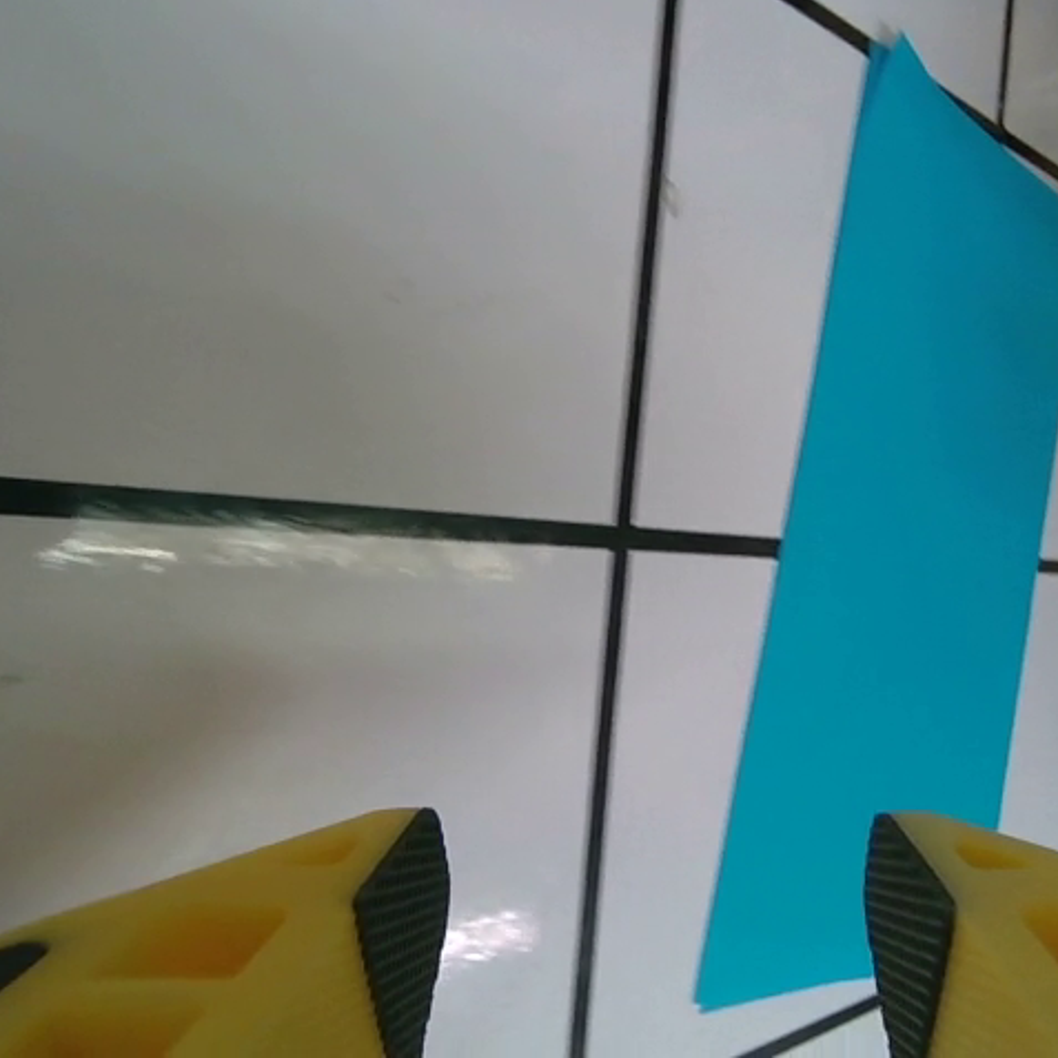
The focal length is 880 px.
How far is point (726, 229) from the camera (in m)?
0.15
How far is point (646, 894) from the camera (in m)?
0.15
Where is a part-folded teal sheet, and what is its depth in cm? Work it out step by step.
Location: (897, 631)
Endpoints: (832, 982), (990, 138)
Size in pixels = sqrt((990 - 832)^2 + (982 - 138)^2) = 859 px
Real size ≈ 19.1 cm
Distance from the camera = focal length * real size / size in pixels = 880 * 19.1 / 859 = 19.6 cm
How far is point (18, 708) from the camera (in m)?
0.09
